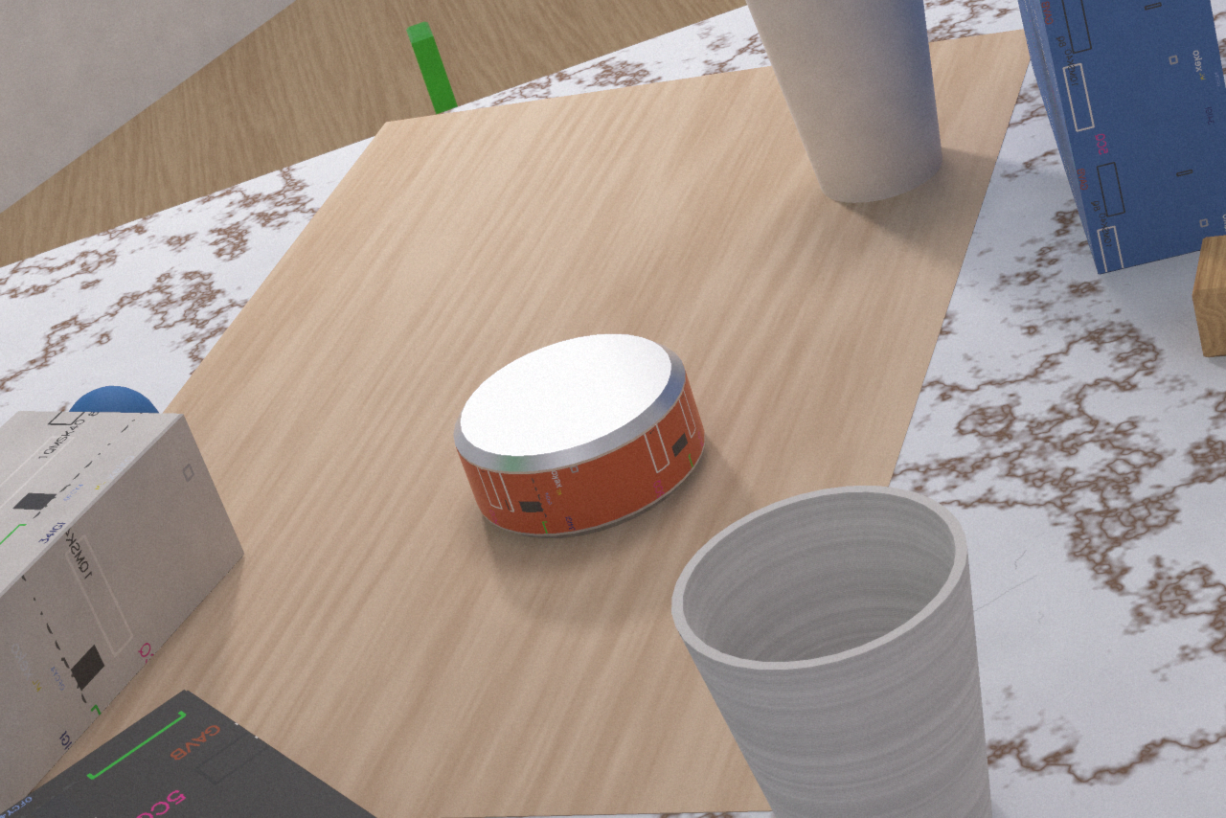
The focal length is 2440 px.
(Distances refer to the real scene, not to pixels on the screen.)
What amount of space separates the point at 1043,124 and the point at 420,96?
2666 mm

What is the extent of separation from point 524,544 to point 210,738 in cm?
14.5

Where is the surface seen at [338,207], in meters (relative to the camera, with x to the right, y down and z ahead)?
(-0.129, -0.095, 1.147)

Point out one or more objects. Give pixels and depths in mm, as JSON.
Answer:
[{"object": "can", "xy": [579, 436], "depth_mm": 828}]

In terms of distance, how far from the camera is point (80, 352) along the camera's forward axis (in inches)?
42.98

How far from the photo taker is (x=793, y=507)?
65.8cm

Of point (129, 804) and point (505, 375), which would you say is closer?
point (129, 804)

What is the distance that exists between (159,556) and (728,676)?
0.31 meters

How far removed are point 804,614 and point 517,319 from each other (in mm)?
351

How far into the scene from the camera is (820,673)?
59.5 cm

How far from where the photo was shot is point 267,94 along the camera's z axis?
3.81 metres

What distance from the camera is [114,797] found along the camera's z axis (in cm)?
73.8

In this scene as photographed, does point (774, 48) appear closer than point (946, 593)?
No

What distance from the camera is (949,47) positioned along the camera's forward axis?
1.10 m

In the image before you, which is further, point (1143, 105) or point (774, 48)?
point (774, 48)

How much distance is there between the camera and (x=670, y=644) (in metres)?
0.77

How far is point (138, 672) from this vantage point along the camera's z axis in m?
0.85

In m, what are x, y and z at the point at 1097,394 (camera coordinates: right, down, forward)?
(0.163, -0.005, 0.825)
